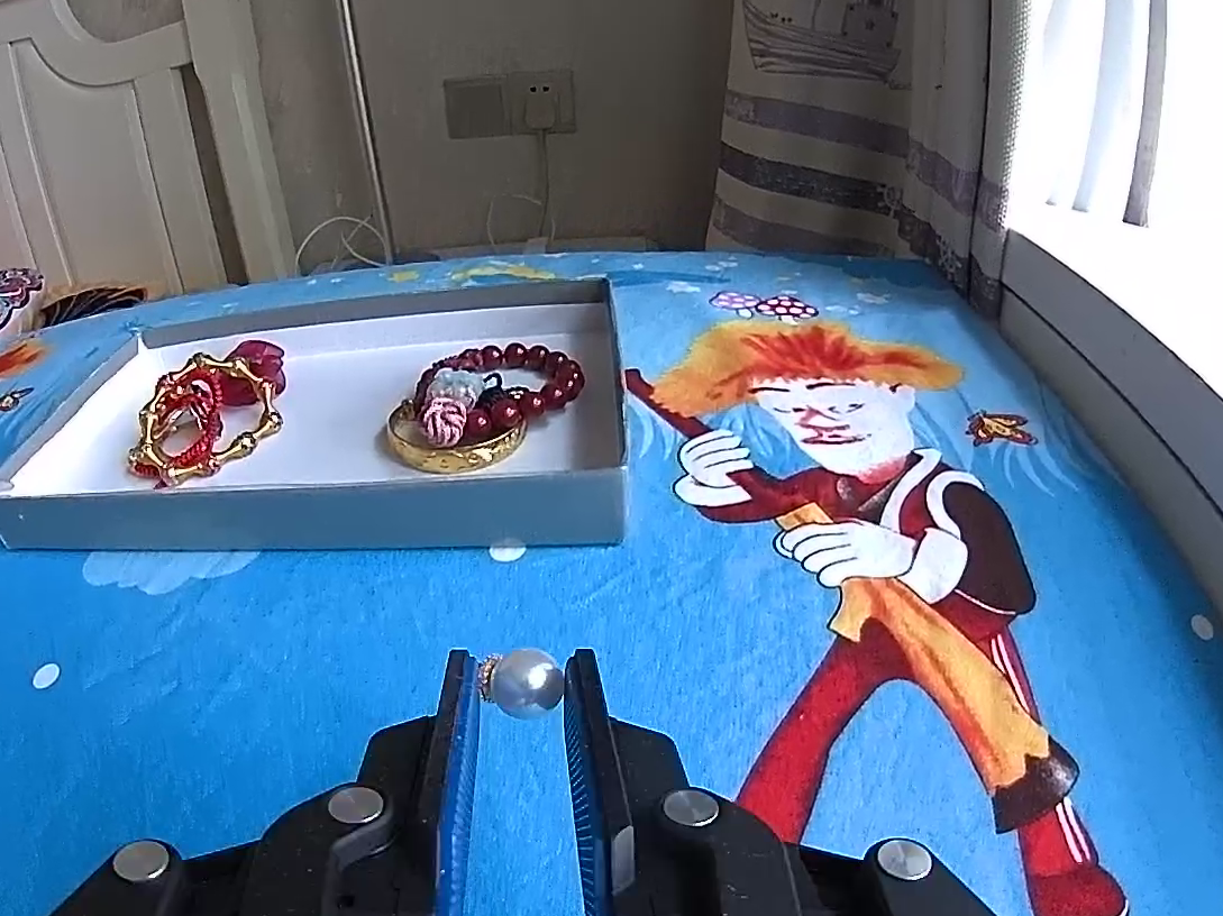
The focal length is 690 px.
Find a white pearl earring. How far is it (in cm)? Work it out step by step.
Position in the image: (527, 683)
Opposite edges: (524, 649), (524, 718)
Size in pixels = 718 - 649 = 69 px
Actual size ≈ 1.3 cm
Depth = focal length * actual size / size in pixels = 690 * 1.3 / 69 = 13.0 cm
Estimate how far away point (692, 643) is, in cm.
20.3
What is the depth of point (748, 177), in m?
0.596
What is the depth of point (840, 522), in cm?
23.7
